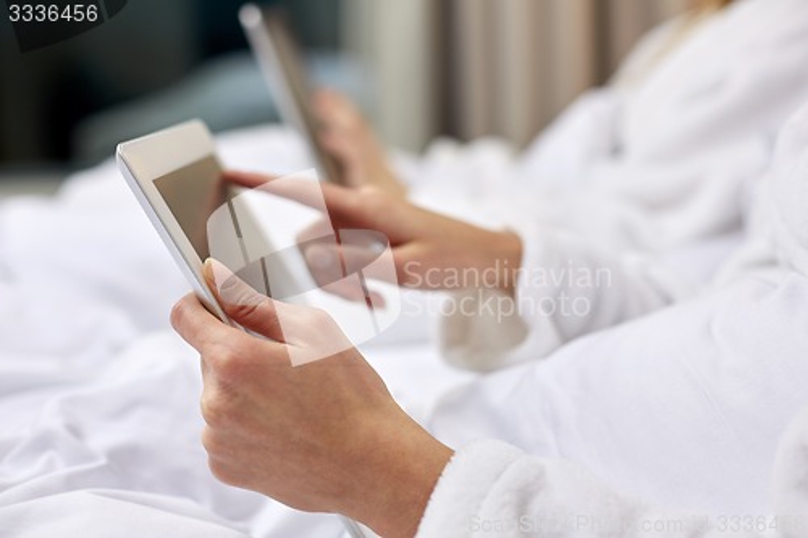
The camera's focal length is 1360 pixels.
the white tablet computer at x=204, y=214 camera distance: 818 millimetres
